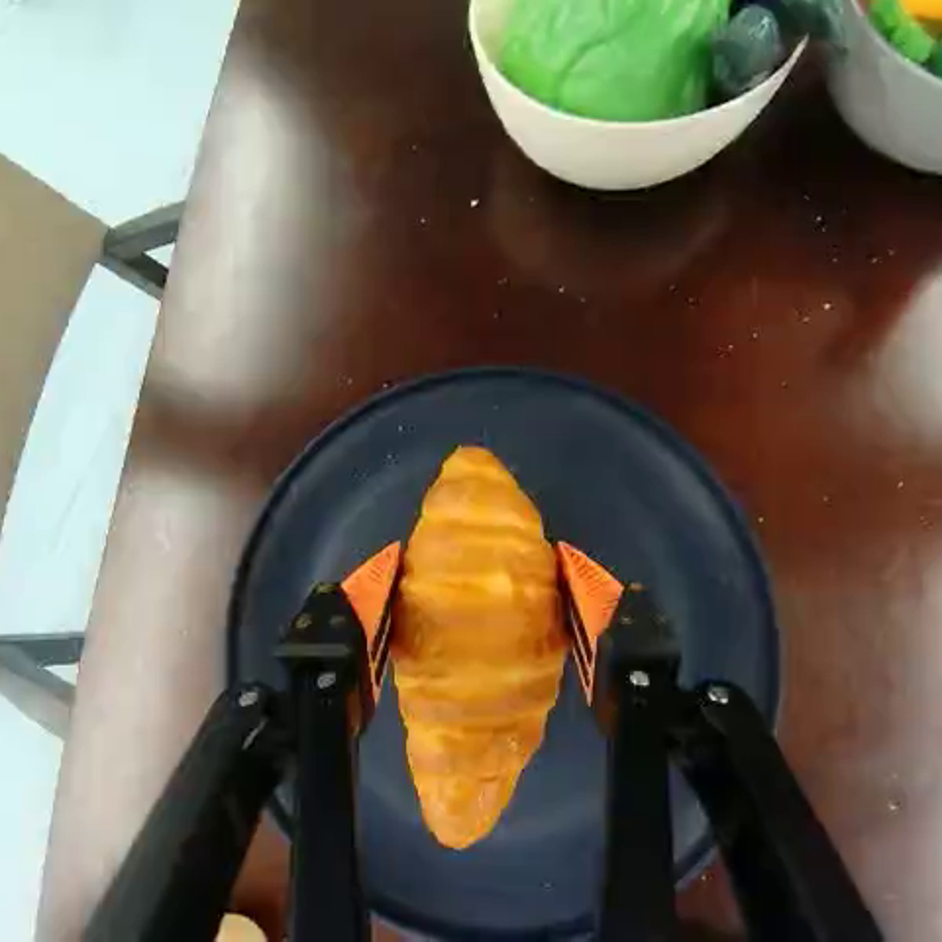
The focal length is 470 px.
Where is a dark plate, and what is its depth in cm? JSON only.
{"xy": [621, 458], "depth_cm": 23.4}
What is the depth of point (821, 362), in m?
0.239
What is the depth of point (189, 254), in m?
0.302
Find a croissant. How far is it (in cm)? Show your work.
Position in the image: (473, 678)
Opposite edges: (477, 448), (477, 838)
Size in pixels = 838 - 448 = 390 px
True size ≈ 14.3 cm
Distance from the camera = focal length * true size / size in pixels = 470 * 14.3 / 390 = 17.2 cm
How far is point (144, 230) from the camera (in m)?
0.516
